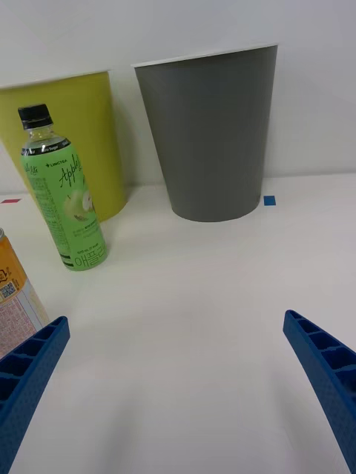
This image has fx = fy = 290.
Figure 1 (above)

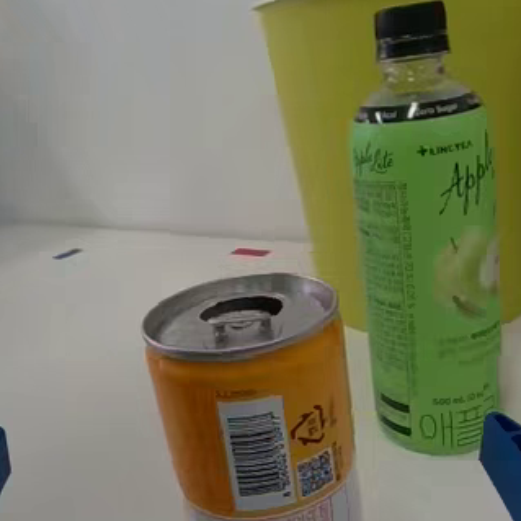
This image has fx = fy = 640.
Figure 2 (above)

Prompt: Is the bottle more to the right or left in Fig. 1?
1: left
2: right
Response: 1

